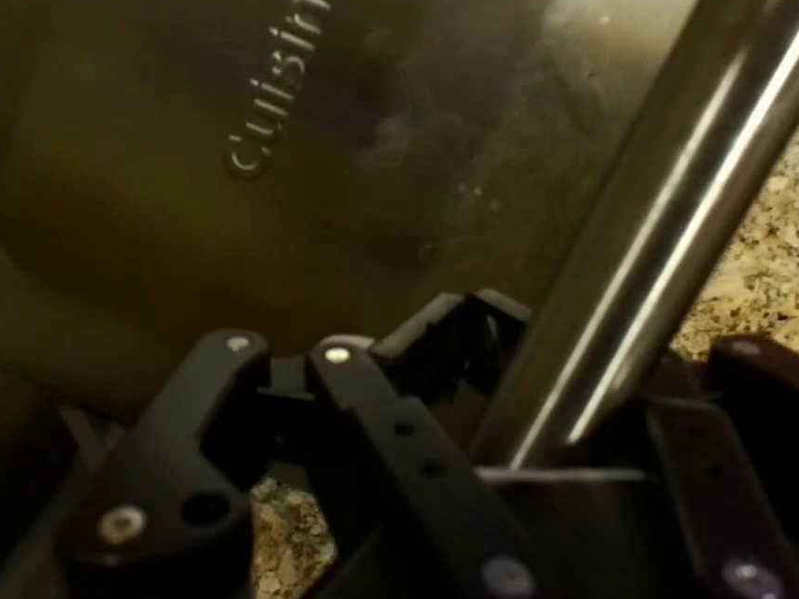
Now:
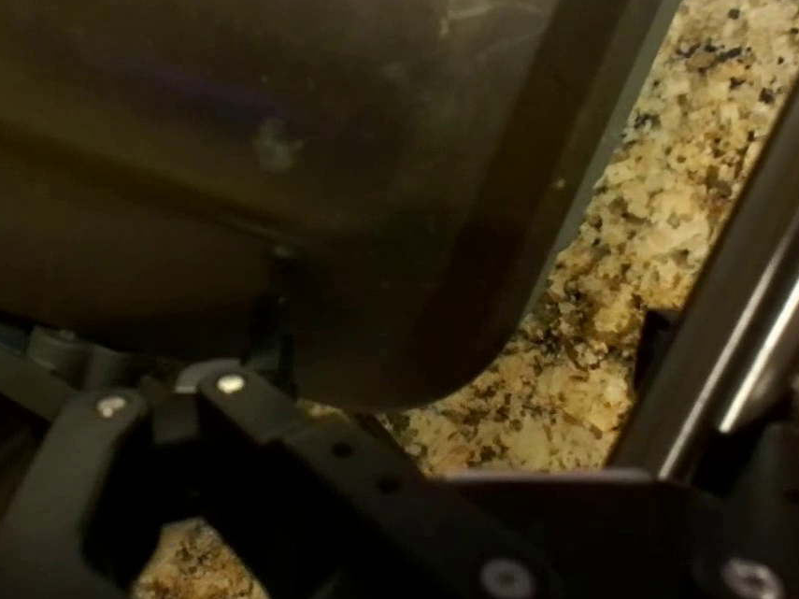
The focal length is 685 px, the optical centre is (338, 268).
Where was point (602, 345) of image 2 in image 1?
hidden
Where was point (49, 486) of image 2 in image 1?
on the gripper
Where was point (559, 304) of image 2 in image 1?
hidden
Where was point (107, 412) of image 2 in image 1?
on the gripper
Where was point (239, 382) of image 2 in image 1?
on the gripper
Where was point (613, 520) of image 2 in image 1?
on the gripper
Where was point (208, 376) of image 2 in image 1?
on the gripper
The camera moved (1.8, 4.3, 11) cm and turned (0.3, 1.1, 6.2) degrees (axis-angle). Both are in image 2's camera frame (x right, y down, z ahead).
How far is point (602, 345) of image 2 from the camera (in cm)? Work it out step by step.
Same point in image 1: hidden, so can't triangulate
Estimated depth ≈ 32.9 cm
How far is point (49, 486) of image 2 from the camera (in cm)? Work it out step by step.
Same point in image 1: it moves with the camera, so can't triangulate
Estimated depth ≈ 9.1 cm
